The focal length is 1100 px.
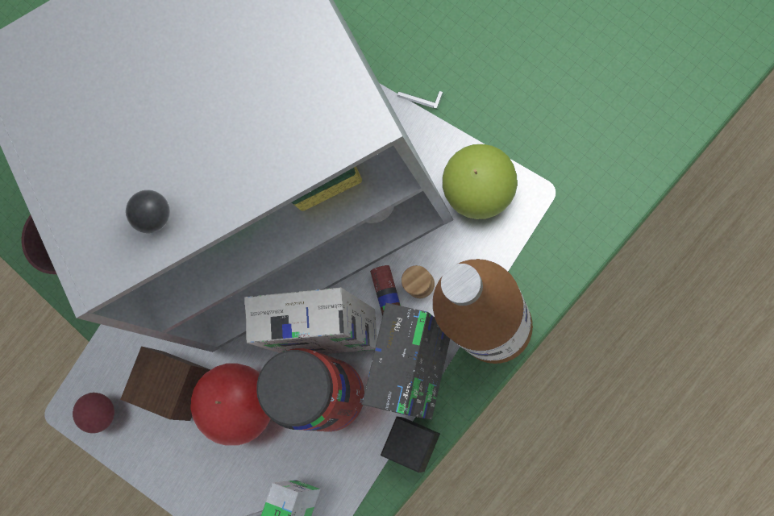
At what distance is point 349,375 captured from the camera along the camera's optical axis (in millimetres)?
1072

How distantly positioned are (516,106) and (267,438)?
0.434m

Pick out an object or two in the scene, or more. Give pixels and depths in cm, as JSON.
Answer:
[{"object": "cylinder", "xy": [418, 281], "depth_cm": 110.7}, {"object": "hex key", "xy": [422, 101], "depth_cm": 116.4}]

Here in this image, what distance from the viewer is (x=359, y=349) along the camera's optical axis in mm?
1120

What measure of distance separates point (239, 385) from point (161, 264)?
0.260m

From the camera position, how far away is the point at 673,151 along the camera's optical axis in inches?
43.86

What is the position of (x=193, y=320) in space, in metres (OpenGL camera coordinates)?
(-0.198, -0.064, -1.121)

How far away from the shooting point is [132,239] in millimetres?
861

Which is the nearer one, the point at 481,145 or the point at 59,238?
the point at 59,238

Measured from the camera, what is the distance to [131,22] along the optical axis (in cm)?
89.3

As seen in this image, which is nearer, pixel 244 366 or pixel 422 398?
pixel 422 398

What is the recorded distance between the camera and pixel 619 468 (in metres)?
1.981

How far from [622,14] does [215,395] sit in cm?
57.4

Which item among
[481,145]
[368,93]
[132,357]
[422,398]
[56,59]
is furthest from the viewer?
[132,357]

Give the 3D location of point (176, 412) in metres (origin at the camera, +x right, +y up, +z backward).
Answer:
(-0.213, -0.157, -1.113)

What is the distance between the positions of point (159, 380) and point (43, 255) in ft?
0.599

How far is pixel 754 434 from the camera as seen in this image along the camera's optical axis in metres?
1.949

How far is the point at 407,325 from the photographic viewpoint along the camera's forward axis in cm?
96.0
